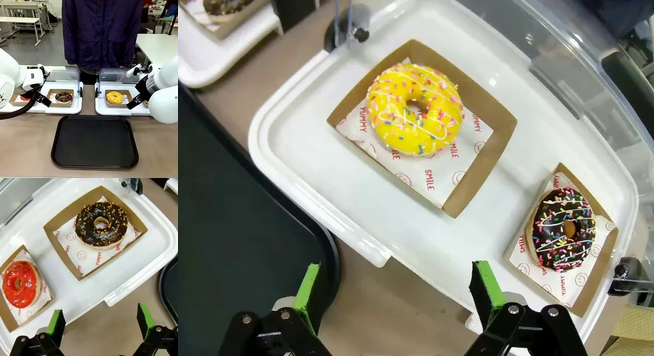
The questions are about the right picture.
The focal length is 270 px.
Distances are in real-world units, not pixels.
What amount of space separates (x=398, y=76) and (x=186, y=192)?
24.9 cm

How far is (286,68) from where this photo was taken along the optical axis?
25.4 centimetres

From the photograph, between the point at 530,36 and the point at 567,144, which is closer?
the point at 530,36

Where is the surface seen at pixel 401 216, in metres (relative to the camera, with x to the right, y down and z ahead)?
(-0.014, 0.031, 0.249)

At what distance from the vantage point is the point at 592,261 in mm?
284

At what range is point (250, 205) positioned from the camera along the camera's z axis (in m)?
0.223

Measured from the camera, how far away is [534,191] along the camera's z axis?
0.289 meters

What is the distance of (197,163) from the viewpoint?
214 millimetres

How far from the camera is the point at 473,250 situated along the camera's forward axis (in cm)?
26.0

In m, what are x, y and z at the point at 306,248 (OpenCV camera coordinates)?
(-0.101, 0.060, 0.229)

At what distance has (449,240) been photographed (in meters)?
0.256

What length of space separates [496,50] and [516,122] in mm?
119

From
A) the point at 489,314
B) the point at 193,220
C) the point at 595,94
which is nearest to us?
the point at 489,314

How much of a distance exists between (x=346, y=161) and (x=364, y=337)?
0.559 feet

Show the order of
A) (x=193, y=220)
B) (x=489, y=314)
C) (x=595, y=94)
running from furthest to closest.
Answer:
(x=595, y=94), (x=193, y=220), (x=489, y=314)

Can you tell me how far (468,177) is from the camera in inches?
10.28

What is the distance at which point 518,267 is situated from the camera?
26.1 cm

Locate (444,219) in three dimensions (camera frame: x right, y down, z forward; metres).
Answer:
(0.027, 0.035, 0.258)

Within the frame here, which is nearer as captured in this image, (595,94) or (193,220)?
(193,220)

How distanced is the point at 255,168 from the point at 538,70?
1.125ft

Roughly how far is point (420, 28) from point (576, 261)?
327mm

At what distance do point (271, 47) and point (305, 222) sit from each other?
0.207 meters
